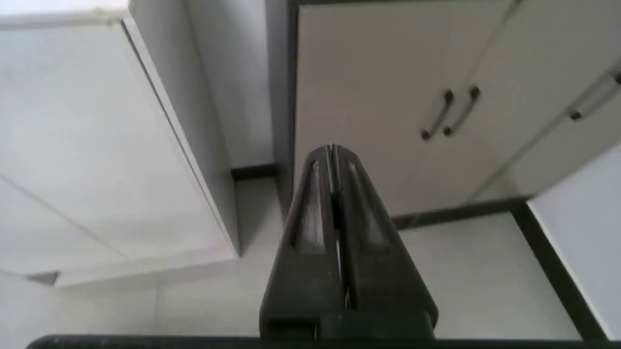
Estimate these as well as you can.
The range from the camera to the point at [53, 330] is 851 mm.
